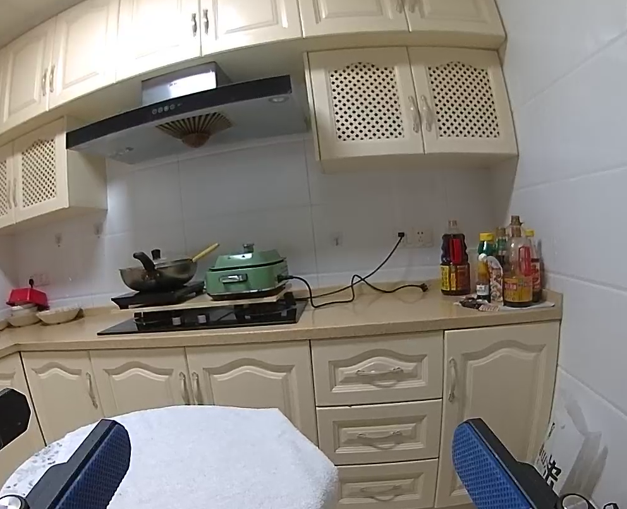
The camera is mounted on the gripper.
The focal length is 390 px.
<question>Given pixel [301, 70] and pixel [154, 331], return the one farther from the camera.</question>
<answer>Pixel [301, 70]</answer>
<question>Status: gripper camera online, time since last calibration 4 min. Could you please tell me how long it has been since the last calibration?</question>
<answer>4 min</answer>
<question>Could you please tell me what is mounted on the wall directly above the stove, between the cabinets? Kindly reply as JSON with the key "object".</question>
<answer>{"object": "range hood"}</answer>
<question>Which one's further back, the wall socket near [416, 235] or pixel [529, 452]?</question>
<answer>The wall socket near [416, 235]</answer>
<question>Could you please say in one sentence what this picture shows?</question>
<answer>The picture shows a kitchen with cream cabinets, a stove holding cookware, and a white cloth-covered surface in front, seen from between a gripper's blue and black fingers.</answer>
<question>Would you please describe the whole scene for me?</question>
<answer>This is a kitchen with cream cabinets above and below a beige countertop, and pale tiled walls. A pan and a green electric cooker sit over the black stove beneath a range hood, with several bottles grouped at the right end of the counter. In the foreground there is a surface covered in white cloth, with blue and black gripper fingers at the lower edges of the view.</answer>
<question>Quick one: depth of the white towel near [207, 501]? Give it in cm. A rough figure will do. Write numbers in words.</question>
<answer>Forty-five centimetres</answer>
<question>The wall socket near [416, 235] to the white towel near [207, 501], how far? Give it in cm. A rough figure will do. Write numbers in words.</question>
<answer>One hundred forty-five centimetres</answer>
